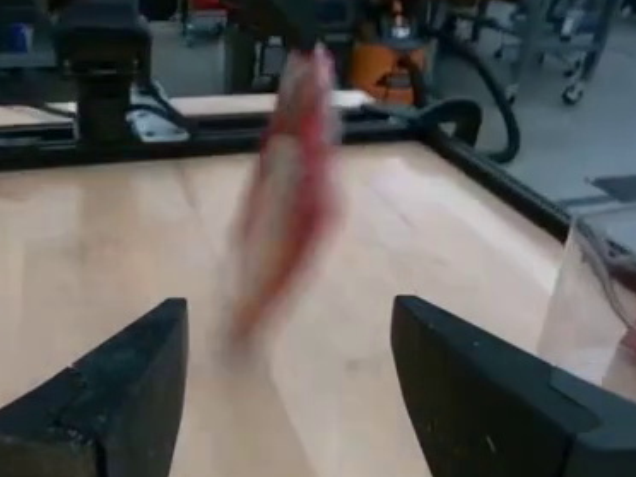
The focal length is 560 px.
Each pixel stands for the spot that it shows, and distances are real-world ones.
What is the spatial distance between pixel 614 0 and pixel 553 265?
3.833m

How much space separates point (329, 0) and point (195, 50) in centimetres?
117.6

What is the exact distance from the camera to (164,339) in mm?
81

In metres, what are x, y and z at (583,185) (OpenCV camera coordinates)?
(1.197, -0.245, 2.725)

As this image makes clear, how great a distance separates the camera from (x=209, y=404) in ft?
0.995

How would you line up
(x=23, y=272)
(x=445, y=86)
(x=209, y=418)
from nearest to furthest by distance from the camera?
1. (x=209, y=418)
2. (x=23, y=272)
3. (x=445, y=86)

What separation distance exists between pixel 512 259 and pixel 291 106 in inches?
11.38

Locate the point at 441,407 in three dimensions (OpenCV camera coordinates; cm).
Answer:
(1.9, 2.6, 9.0)

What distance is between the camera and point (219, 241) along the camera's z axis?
0.439 metres

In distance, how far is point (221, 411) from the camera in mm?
300

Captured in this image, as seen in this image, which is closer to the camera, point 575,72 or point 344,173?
point 344,173

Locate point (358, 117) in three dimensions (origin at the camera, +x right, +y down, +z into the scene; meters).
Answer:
(0.046, -0.148, 0.683)

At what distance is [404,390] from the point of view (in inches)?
4.07

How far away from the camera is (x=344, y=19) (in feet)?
10.048

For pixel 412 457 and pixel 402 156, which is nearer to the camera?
pixel 412 457

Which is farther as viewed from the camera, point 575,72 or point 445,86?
point 575,72

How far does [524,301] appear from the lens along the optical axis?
0.433m

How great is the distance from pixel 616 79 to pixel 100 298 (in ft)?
15.873

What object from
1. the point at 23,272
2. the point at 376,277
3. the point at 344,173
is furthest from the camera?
the point at 344,173

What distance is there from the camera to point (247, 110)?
2.168 ft

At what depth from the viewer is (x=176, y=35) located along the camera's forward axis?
160.96 inches

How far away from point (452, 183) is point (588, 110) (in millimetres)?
3551

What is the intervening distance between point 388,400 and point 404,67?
9.646ft
